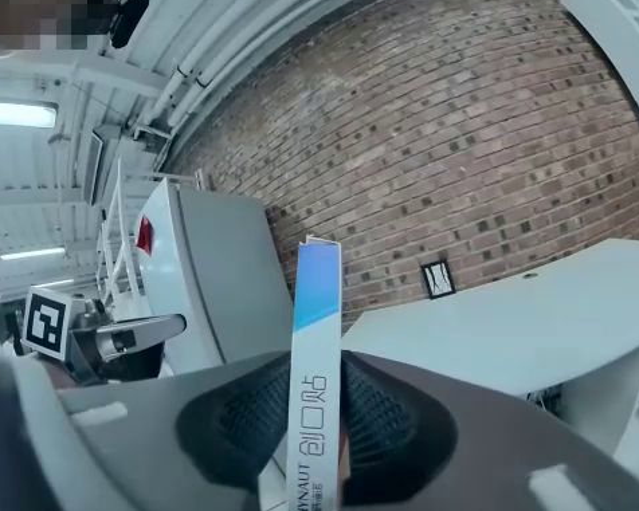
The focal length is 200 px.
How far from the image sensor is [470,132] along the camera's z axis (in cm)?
65.5

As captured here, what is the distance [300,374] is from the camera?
9.2 centimetres

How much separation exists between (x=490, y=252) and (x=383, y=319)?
0.531 metres

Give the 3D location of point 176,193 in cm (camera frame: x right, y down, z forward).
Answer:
(-55.8, -23.9, 67.6)

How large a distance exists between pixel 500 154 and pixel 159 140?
2.610 m

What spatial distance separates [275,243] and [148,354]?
1.013 metres

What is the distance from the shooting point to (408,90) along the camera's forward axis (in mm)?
740

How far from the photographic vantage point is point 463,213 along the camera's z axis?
0.722m

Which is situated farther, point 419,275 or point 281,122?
point 281,122

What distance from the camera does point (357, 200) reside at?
3.059 feet

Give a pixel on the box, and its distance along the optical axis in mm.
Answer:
[316, 309], 101 mm

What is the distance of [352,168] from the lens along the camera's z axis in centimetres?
92.3

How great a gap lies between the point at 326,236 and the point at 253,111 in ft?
3.377

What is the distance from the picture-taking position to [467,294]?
69.4 centimetres

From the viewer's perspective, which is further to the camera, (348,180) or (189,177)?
(189,177)

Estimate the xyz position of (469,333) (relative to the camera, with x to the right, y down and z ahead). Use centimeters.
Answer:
(40.4, 21.3, 45.5)

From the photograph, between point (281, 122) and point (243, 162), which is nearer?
point (281, 122)

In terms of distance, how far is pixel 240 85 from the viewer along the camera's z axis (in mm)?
1217
